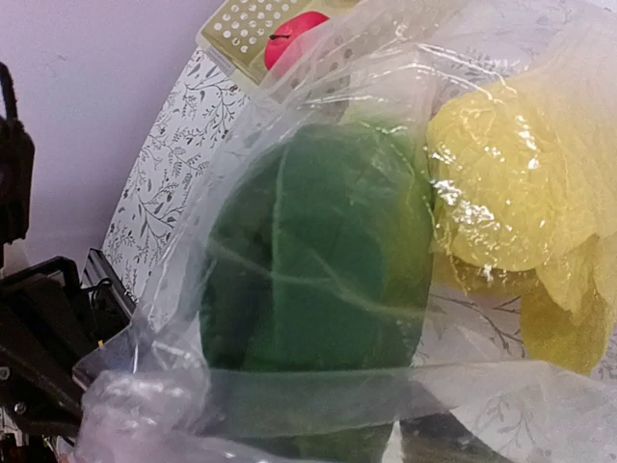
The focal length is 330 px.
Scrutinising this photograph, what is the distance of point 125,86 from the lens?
48.2 centimetres

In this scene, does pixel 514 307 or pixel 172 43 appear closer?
pixel 514 307

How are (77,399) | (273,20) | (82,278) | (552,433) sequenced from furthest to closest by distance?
1. (82,278)
2. (273,20)
3. (552,433)
4. (77,399)

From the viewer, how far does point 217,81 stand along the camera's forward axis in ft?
1.376

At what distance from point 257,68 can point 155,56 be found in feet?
0.953

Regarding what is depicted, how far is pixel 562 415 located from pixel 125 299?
495 mm

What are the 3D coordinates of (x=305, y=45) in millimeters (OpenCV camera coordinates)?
(-4, -150, 240)

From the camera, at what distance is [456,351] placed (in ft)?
0.585

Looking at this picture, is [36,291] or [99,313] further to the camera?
[99,313]

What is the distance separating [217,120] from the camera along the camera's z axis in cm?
38.6

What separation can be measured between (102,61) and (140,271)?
0.367 meters

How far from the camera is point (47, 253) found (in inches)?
18.49

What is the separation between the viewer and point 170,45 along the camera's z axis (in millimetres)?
512

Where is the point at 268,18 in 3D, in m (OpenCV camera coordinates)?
(-0.051, -0.258, 0.344)

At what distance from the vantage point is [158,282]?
1.210ft

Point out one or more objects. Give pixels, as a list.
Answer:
- yellow-white cabbage (511, 193)
- dark green vegetable (318, 261)

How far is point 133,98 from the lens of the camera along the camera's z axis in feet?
1.647

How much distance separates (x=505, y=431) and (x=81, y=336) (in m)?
0.231
